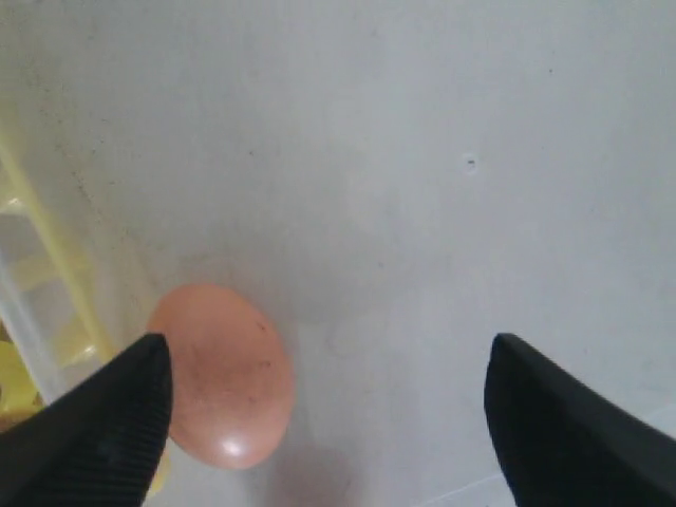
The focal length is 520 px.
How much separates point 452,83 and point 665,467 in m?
0.136

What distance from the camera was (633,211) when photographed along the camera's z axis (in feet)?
0.622

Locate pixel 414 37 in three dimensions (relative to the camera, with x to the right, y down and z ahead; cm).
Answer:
(2.6, -6.5, 17.5)

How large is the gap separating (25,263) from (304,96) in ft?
0.334

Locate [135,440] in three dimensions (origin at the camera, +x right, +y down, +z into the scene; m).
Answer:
(-0.035, 0.037, 0.093)

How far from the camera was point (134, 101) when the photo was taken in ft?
0.552

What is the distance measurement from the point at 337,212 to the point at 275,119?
0.037 m

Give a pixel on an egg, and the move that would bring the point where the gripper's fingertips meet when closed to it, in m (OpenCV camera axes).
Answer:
[228,380], offset (-0.028, 0.007, 0.018)

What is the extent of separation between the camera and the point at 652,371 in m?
0.197

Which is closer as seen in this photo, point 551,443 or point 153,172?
point 551,443

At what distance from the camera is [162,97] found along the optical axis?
0.554 ft

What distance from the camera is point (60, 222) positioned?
165 mm

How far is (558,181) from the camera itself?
186 millimetres

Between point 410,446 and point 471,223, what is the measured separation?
0.277ft

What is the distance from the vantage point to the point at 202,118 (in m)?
0.171

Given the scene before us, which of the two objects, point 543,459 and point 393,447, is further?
point 393,447

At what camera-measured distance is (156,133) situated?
17.0 centimetres

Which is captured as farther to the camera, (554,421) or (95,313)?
(95,313)
